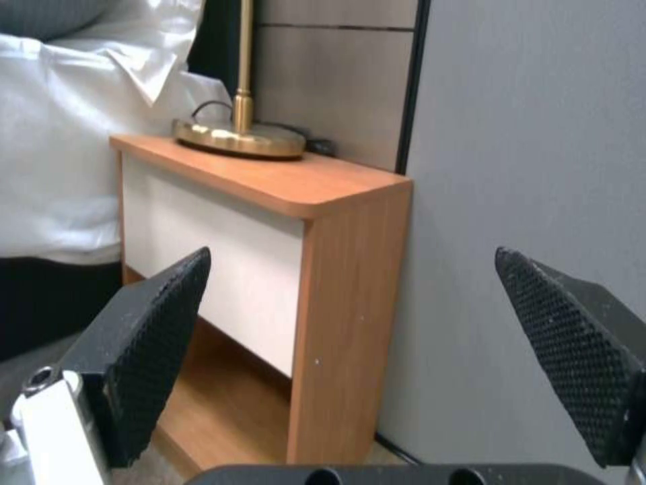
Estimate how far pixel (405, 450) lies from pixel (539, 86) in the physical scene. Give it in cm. The actual distance between pixel (539, 86) and pixel (405, 450) is close to 50.7 centimetres.
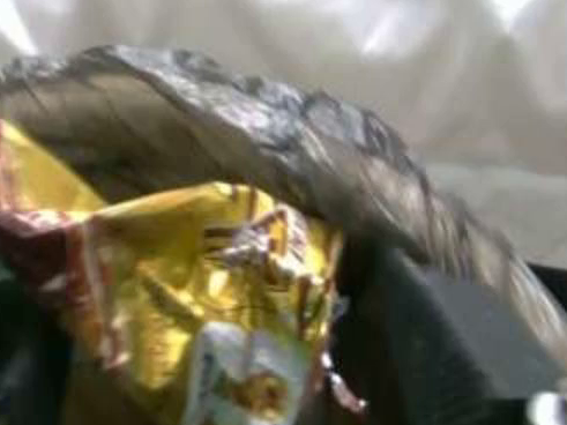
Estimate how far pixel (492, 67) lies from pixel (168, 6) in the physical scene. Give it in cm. The actual distance between pixel (168, 6) and pixel (492, 67) is close to 13.8 centimetres.
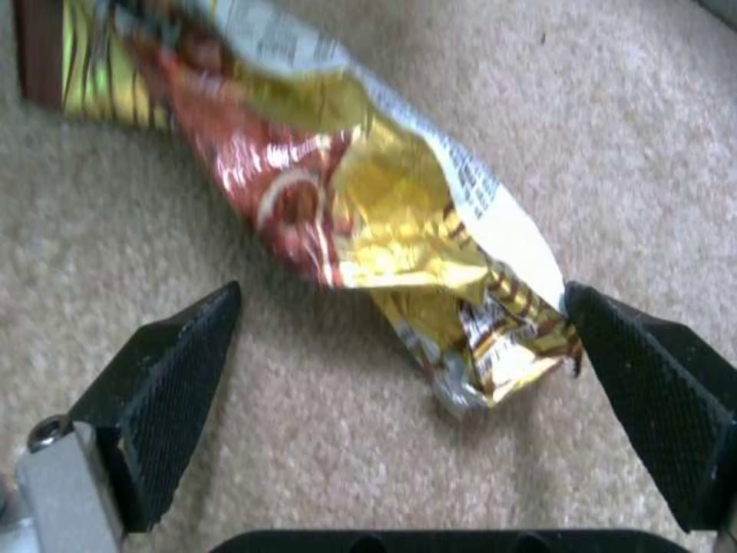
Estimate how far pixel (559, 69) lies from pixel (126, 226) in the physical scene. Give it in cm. The actual distance between pixel (126, 226) and pixel (559, 69) is close to 23.9 centimetres.
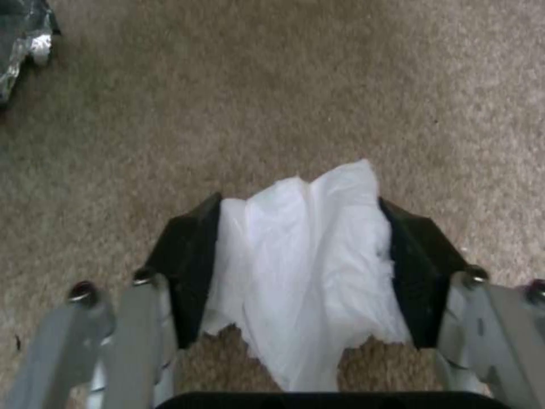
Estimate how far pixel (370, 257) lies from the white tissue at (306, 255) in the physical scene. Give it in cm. The actual distance between the white tissue at (306, 255) and pixel (370, 257) is close to 2.6 centimetres.
